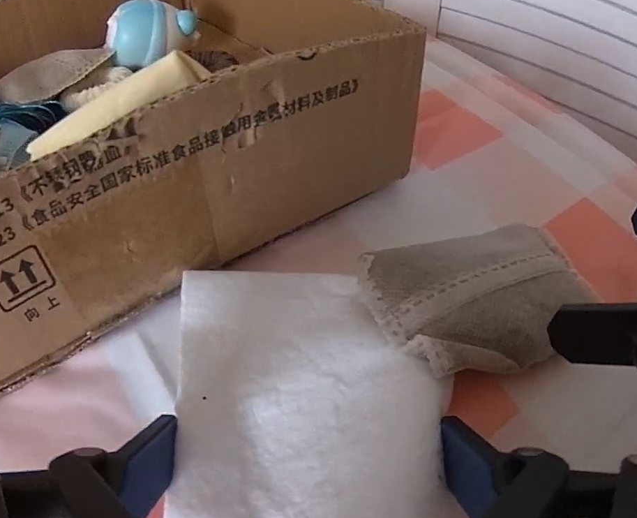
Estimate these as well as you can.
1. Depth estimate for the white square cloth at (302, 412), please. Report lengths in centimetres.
14.9 centimetres
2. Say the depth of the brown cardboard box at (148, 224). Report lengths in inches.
6.4 inches
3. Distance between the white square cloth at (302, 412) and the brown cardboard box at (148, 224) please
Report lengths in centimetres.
7.7 centimetres
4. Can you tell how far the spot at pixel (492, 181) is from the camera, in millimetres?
244 millimetres
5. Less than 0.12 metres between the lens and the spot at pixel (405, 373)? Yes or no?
no
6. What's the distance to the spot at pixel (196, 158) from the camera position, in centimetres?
15.8 centimetres
